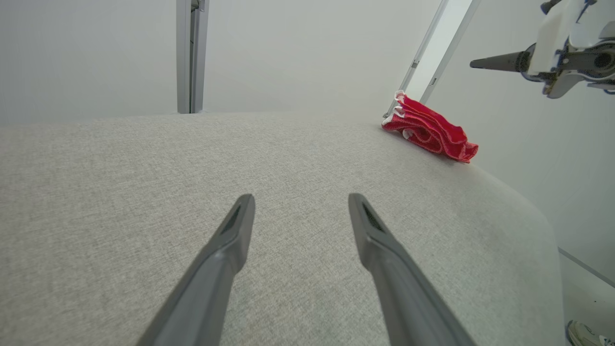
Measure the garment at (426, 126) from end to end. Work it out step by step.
Physical size ≈ 18.0 cm
Opposite edges: (393, 110), (477, 151)
Size in pixels = √((477 - 393)² + (151 - 110)²) = 93 px
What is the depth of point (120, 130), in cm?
23.9
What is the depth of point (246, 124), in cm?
33.5
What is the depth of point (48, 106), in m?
0.41
